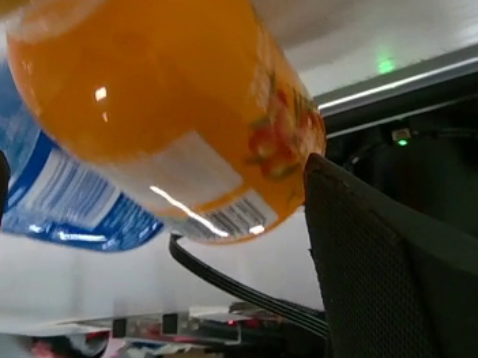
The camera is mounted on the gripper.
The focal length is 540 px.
If the robot picked up the bottle at (147,66) and carried it to the blue label at (60,202), would that object end up farther from the camera or closer to it than where it started?
A) farther B) closer
Answer: A
Right or left? Which way must the bottle at (147,66) be moved for it to appear horizontally centred in the photo?
A) right B) left
Answer: A
Direction check: does moving the blue label at (60,202) to the bottle at (147,66) mean going left or right in the image?
A) right B) left
Answer: A
From the bottle at (147,66), which vertical direction in the image leads to the blue label at (60,202)? Choose up or down.
A) down B) up
Answer: A
